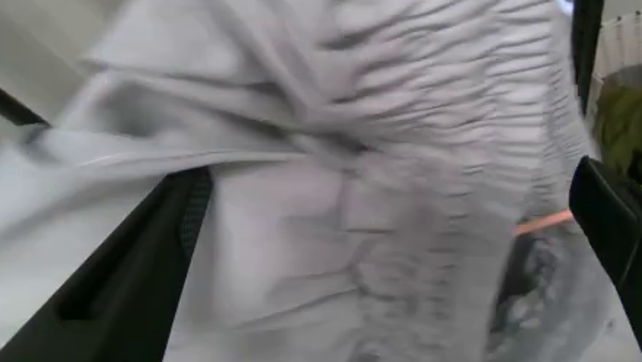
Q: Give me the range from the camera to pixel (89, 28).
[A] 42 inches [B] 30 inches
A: A
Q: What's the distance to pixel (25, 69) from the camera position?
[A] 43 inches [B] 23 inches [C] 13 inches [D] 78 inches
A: A
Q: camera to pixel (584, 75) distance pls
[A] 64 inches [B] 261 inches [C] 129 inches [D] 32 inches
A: D
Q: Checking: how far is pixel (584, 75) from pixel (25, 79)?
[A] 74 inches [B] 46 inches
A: B
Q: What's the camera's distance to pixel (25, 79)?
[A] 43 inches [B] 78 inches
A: A
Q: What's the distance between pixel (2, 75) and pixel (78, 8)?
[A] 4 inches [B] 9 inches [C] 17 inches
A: B
